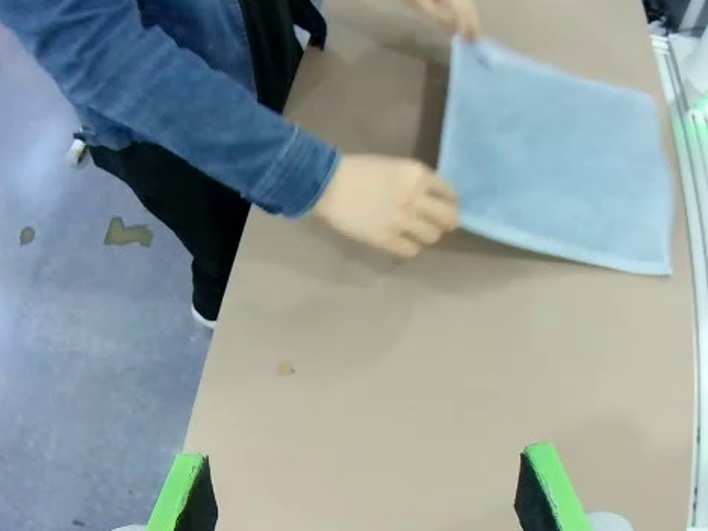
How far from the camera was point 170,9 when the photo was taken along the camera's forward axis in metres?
0.53

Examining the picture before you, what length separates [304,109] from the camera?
2.654 feet

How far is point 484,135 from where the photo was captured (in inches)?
28.75

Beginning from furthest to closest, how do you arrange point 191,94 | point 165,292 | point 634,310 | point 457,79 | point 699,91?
point 165,292
point 699,91
point 457,79
point 634,310
point 191,94

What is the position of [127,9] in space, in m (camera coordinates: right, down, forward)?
(-0.218, -0.251, 0.464)

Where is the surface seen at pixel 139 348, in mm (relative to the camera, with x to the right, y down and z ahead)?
(-678, 254, 1633)

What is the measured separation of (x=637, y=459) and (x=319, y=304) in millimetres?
420

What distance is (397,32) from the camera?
87.1cm

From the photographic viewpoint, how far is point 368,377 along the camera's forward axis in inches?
24.28

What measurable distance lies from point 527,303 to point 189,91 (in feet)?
1.46

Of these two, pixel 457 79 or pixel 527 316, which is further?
pixel 457 79

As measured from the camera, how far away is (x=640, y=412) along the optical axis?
1.845 feet

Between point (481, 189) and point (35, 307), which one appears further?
point (35, 307)

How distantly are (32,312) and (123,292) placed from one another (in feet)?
1.27

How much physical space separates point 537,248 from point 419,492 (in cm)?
32.5

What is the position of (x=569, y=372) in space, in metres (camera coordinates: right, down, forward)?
(0.250, 0.122, 0.594)

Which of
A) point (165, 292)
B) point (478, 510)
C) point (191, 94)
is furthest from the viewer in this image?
point (165, 292)

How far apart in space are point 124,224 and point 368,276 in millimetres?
1449

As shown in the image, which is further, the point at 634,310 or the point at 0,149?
the point at 0,149

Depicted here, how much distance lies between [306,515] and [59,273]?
63.57 inches

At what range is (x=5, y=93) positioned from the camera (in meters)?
2.30

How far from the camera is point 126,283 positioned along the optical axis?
5.703 feet

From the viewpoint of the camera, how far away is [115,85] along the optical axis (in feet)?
1.55
